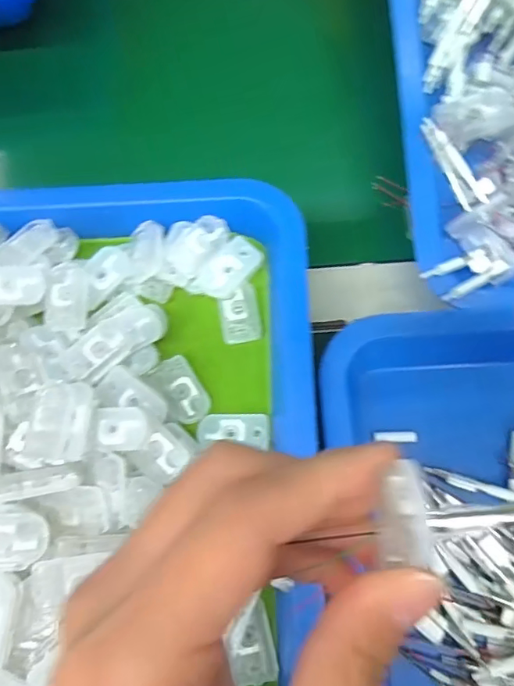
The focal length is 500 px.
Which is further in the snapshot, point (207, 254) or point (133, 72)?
point (133, 72)

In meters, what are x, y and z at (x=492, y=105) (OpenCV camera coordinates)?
(0.126, -0.127, 0.269)

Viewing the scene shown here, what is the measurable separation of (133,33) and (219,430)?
395 millimetres

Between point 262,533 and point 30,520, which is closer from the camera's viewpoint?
point 262,533

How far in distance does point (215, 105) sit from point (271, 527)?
1.659ft

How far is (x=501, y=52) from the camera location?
0.310 meters

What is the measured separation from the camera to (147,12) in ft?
1.513

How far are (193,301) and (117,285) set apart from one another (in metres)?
0.044

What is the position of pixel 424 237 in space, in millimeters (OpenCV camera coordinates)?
(94, -59, 282)

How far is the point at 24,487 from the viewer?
0.223 meters

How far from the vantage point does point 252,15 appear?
0.496 meters

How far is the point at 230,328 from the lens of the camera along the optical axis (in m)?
0.284

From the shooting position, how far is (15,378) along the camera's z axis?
0.806 feet

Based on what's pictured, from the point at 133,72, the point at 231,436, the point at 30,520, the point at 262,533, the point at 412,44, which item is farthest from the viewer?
the point at 133,72

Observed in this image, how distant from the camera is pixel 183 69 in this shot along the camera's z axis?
493 mm

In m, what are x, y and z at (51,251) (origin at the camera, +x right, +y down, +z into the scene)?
(-0.117, -0.052, 0.285)

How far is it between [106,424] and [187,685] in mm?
167

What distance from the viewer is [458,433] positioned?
0.274m

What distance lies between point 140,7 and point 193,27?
0.051m

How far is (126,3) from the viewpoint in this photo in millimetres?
449

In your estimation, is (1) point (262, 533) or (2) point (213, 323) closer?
(1) point (262, 533)

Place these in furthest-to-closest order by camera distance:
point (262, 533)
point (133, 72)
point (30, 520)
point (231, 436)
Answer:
point (133, 72) → point (231, 436) → point (30, 520) → point (262, 533)

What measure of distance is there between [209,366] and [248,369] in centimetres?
2.2
